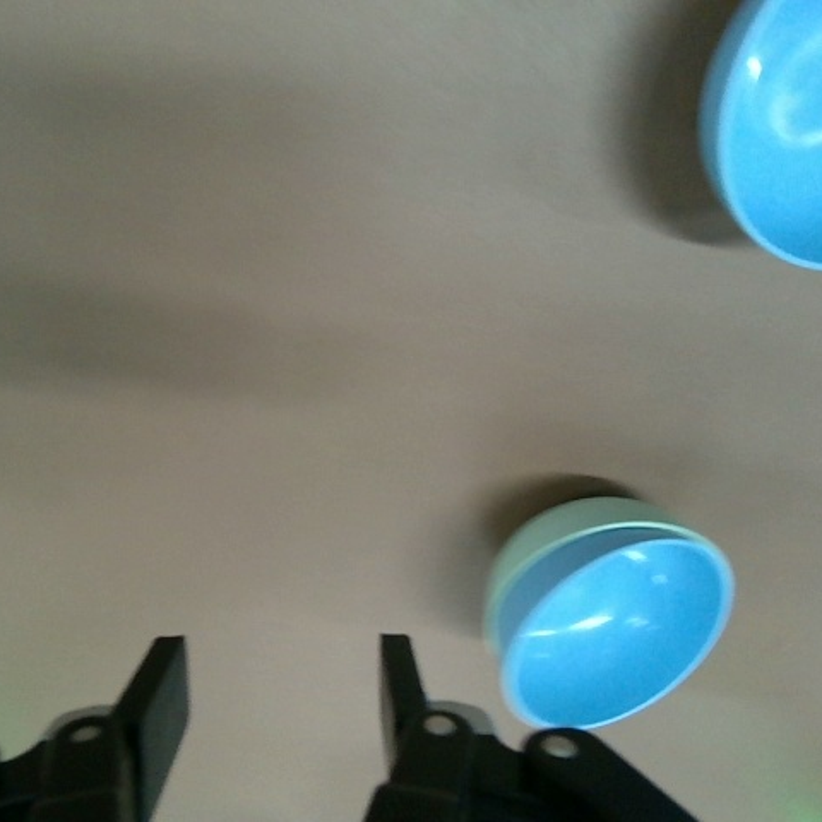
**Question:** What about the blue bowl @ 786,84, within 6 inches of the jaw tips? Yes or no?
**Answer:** No.

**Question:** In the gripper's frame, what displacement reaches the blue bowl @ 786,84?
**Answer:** Right: 7.9 inches, up: 7.5 inches, forward: 5.0 inches.

